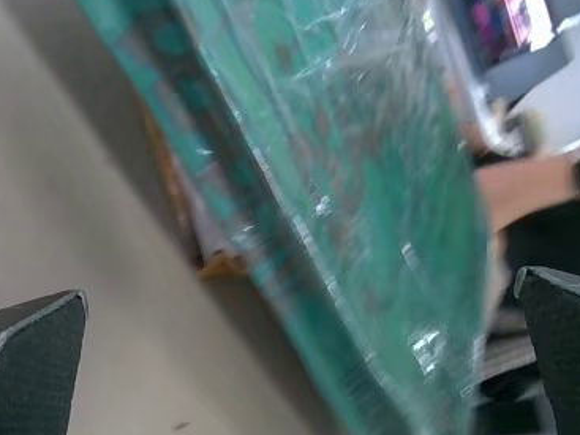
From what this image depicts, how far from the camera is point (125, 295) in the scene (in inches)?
5.38

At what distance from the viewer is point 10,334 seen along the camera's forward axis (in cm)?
7.1

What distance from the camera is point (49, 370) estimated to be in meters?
0.08

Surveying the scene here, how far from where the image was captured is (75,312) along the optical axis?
3.73 inches

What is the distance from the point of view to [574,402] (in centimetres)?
8.5
